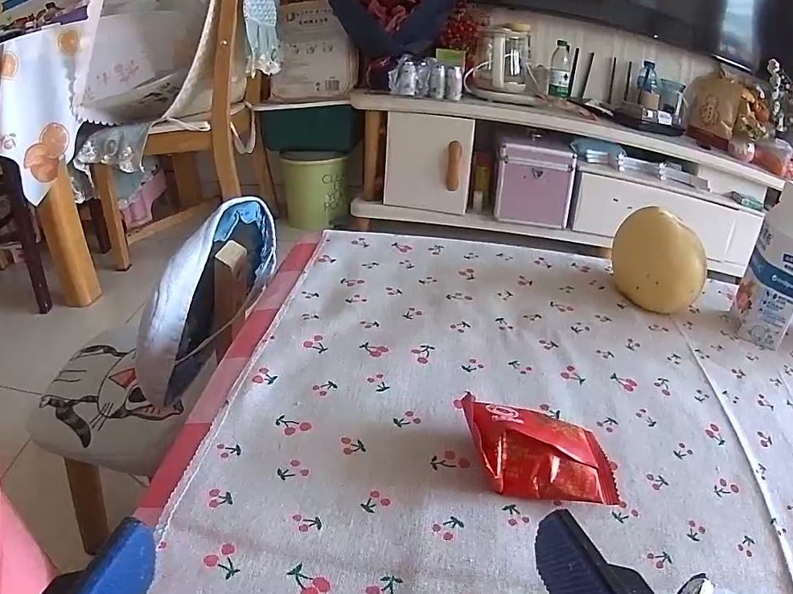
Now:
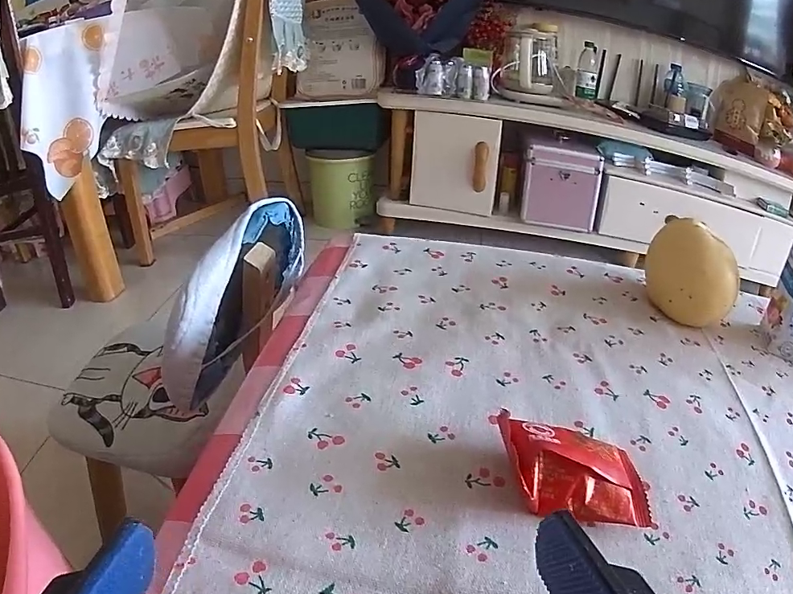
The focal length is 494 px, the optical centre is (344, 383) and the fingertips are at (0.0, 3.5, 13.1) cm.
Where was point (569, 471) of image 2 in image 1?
[533, 451]
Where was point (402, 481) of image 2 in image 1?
[368, 464]
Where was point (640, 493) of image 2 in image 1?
[607, 472]
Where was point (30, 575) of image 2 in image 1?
[5, 569]
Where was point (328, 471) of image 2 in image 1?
[295, 456]
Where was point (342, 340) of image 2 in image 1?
[310, 331]
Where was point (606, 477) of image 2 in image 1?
[571, 456]
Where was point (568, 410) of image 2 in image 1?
[533, 394]
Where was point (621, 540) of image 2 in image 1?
[588, 518]
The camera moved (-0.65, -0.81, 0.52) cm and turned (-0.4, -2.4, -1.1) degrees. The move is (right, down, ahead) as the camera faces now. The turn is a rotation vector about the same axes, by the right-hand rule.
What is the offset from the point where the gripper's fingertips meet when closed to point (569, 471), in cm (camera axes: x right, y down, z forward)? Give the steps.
In image 1: (533, 451)
Lens distortion: too large to triangulate
Depth by eye ≈ 19.5 cm
Right of the camera ≈ 9.7 cm
Down from the camera ≈ 3.8 cm
From the fingertips = (right, down, depth) − fingertips = (9.7, 3.8, 19.5) − (0.0, 3.5, 13.1) = (9.7, 0.3, 6.4) cm
Between the fingers? no
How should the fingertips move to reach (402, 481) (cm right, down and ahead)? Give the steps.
In image 1: (368, 464)
Lens distortion: small
With the camera's turn undone = (368, 464) rotated by (0.4, 2.4, 1.1) degrees = (387, 461)
Shift in y = 461 − 481 = -20 px
Pixels from centre = 461 − 383 = 78 px
Depth = (focal length × move down − pixels from centre × move ahead) ÷ shift = (494 × (-0.81) − 78 × 0.52) ÷ (-20) = (-400.14 − 40.56) ÷ (-20) = -440.7 ÷ (-20) = 22.0 cm
Right of the camera = (x − centre x) × depth ÷ focal length = (402 − 344) × 22.0 ÷ 494 = 2.6 cm
Down from the camera = (y − centre y) × depth ÷ focal length = (481 − 383) × 22.0 ÷ 494 = 4.4 cm
From the fingertips = (right, down, depth) − fingertips = (2.6, 4.4, 22.0) − (0.0, 3.5, 13.1) = (2.6, 0.9, 8.9) cm
Between the fingers? no
